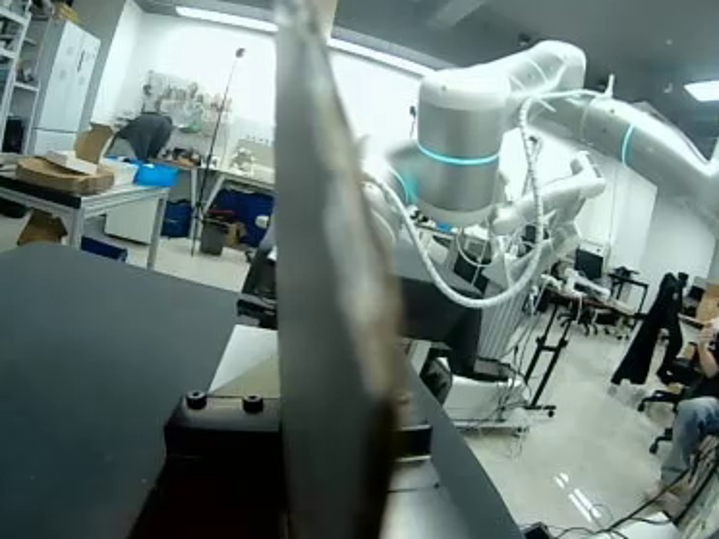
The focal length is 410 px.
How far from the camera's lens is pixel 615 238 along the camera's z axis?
4.731 m

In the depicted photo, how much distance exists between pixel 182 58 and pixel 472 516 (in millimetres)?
4855

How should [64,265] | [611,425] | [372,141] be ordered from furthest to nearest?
[611,425], [64,265], [372,141]

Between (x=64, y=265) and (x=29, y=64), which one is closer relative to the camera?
(x=64, y=265)

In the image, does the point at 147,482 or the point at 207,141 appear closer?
the point at 147,482

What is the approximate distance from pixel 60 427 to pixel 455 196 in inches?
18.82

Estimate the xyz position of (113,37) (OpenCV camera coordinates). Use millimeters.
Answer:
(-2479, -2349, 3096)

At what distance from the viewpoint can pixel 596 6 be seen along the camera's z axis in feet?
9.239

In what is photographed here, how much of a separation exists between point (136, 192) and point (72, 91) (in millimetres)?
2515

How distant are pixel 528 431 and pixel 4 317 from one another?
2206 mm

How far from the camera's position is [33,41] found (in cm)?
214.0

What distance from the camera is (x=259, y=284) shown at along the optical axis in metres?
1.146

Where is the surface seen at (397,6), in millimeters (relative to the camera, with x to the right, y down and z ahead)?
(524, -2885, 3847)

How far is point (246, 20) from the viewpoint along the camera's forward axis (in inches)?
146.88

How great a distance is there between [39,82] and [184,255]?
2.046m

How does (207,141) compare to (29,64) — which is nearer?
(29,64)

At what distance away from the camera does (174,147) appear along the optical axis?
4.024 meters

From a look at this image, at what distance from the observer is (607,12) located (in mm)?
2830

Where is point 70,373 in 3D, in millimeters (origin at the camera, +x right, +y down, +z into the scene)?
(-277, 115, 319)

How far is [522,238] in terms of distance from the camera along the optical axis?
1983 millimetres

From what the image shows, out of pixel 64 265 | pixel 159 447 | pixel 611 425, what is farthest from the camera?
pixel 611 425

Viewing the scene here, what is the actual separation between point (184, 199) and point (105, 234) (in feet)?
3.327

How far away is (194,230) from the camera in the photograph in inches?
147.04
